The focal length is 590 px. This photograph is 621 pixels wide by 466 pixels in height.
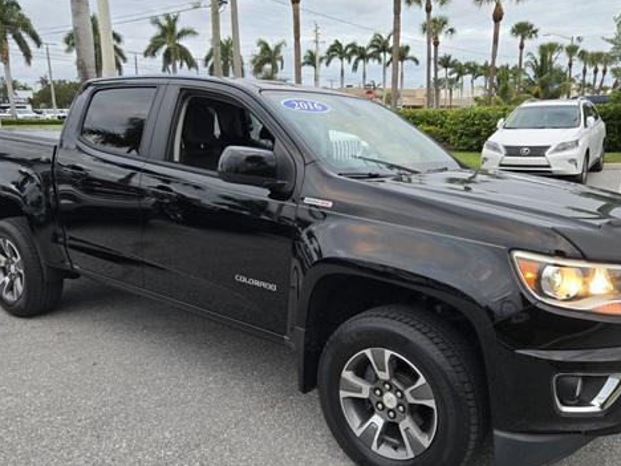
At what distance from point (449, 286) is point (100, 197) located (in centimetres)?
247

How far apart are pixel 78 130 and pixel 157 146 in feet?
3.07

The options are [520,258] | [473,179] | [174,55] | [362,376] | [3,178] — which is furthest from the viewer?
[174,55]

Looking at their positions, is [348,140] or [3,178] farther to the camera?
[3,178]

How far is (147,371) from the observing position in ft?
12.0

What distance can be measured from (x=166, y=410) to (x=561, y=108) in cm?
1171

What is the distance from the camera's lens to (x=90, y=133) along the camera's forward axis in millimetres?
4062

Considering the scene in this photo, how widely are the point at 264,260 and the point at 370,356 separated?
0.77 meters

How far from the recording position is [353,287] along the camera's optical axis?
2.77 metres

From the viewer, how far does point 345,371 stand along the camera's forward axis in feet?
8.53

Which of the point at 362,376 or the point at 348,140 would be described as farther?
the point at 348,140

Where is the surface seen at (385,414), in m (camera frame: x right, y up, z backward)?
(0.33, -0.79, -2.54)

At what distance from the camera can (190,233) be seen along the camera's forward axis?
3283mm

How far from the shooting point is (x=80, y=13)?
17.4 metres

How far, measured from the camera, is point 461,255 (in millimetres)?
2271

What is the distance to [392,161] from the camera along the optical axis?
3288 millimetres

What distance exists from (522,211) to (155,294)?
7.43 feet

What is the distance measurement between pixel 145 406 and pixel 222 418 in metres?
0.46

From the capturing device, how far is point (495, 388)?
2.22m

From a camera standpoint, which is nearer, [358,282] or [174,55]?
[358,282]

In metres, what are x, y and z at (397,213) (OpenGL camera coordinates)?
(0.37, 0.08, -2.49)

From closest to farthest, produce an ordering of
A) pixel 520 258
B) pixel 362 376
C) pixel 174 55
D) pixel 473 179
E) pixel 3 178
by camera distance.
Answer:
pixel 520 258 → pixel 362 376 → pixel 473 179 → pixel 3 178 → pixel 174 55

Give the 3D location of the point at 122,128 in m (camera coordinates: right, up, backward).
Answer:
(-1.21, 0.68, -3.85)
